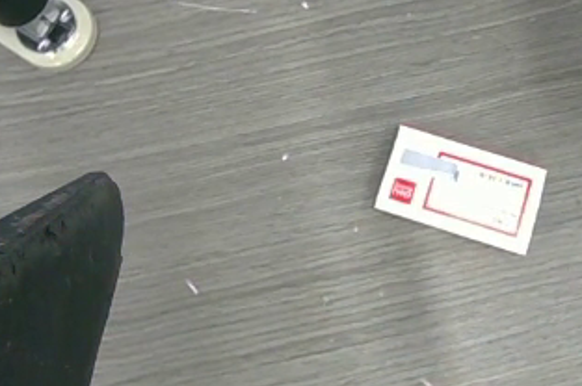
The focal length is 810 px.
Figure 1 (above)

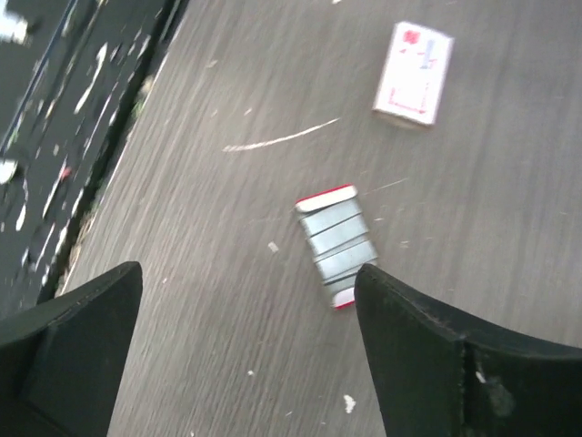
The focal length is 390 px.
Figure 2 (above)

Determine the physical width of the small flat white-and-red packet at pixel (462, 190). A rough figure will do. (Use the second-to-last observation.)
39 mm
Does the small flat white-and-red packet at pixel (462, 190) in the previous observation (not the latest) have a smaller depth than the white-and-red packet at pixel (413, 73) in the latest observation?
no
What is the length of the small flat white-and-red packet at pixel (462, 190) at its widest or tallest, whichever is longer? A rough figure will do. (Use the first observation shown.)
68 mm
